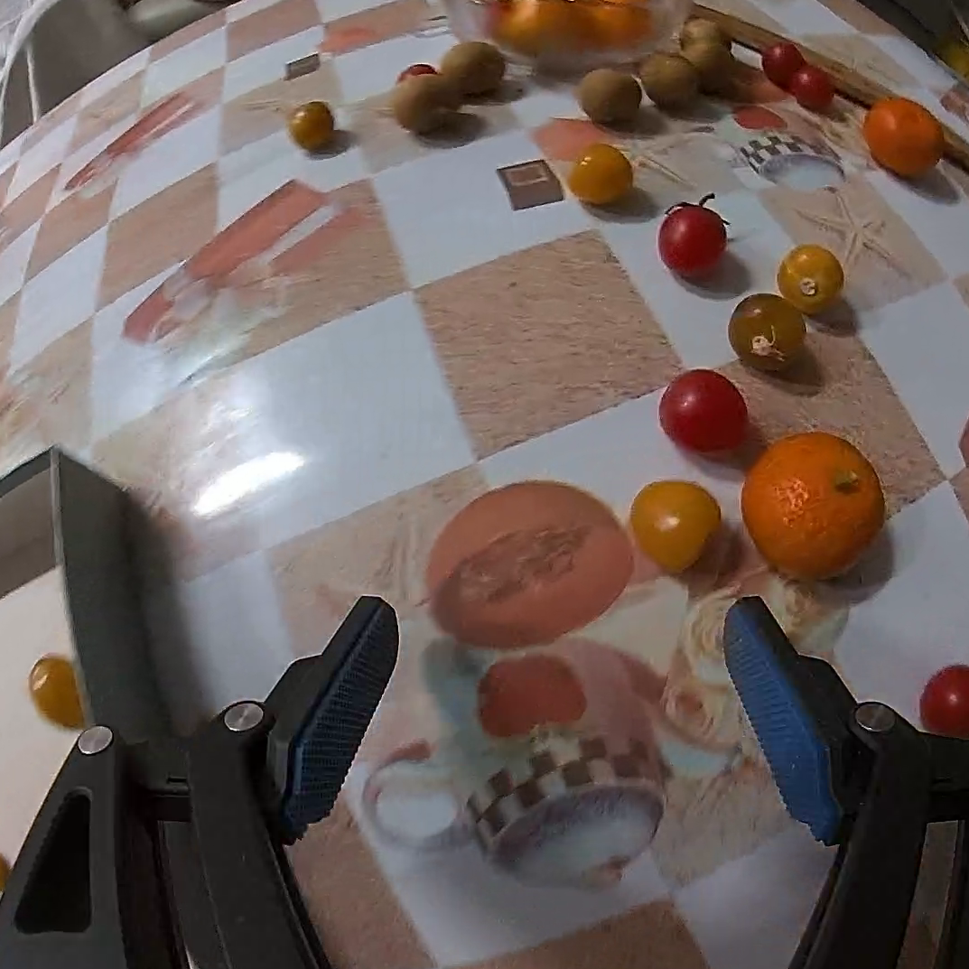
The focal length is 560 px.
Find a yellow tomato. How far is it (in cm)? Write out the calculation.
Pixel: (672, 516)
Edges: (636, 497), (707, 544)
Apparent size = √((707 - 636)² + (544 - 497)²) = 85 px
Physical size ≈ 2.0 cm
Distance = focal length · physical size / apparent size = 560 · 2.0 / 85 = 13.2 cm
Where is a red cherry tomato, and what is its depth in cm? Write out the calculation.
Pixel: (702, 409)
Edges: (659, 410), (747, 410)
Apparent size = 747 - 659 = 88 px
Physical size ≈ 2.3 cm
Distance = focal length · physical size / apparent size = 560 · 2.3 / 88 = 14.6 cm
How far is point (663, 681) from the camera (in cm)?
12.8
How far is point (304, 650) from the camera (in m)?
0.129
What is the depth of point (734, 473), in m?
0.148
